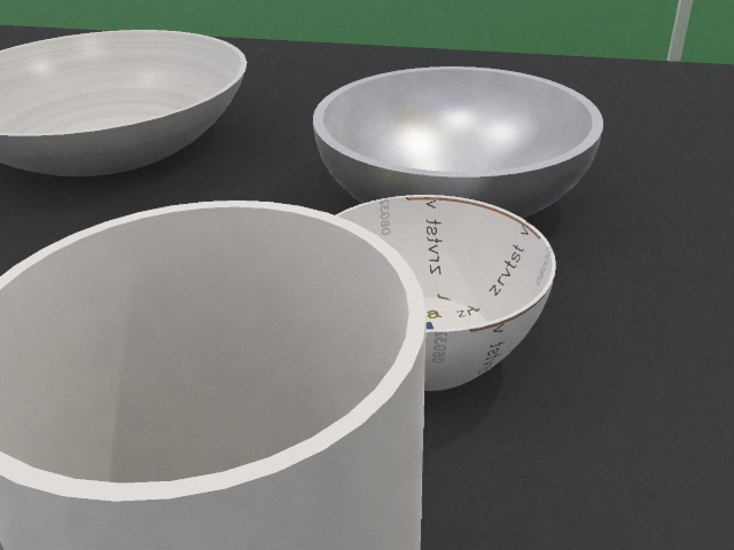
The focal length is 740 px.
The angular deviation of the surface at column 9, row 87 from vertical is 39 deg.
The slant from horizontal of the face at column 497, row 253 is 68 deg.
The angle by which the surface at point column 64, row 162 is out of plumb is 41 deg.
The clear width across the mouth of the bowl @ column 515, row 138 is 5.1 inches.
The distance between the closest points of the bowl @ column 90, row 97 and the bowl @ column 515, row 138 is 2.5 inches.
